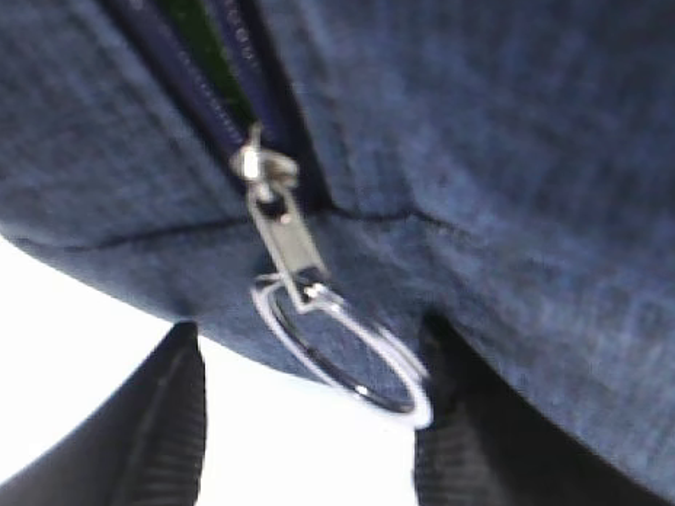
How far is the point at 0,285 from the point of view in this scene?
0.225 metres

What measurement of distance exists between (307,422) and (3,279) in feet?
0.370

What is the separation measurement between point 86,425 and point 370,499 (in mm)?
100

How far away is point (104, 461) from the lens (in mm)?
77

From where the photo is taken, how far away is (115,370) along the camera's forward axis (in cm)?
20.3

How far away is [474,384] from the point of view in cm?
9.6

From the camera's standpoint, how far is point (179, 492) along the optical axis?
0.101 metres

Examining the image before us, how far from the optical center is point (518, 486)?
7.4 cm

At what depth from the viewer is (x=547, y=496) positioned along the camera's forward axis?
7.3 centimetres

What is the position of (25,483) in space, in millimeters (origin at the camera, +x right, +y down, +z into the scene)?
(-32, 23, 73)

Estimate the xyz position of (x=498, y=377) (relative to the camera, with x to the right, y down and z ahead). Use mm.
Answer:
(22, 17, 99)

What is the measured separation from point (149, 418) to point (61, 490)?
0.052 ft

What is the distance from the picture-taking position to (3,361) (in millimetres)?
216

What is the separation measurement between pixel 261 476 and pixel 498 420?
10.7cm

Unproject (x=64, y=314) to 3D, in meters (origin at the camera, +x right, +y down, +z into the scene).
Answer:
(-0.082, 0.019, 0.214)

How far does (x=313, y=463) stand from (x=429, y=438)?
0.257ft

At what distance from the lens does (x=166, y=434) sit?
0.092 metres

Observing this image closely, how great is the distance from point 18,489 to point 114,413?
1.7 centimetres
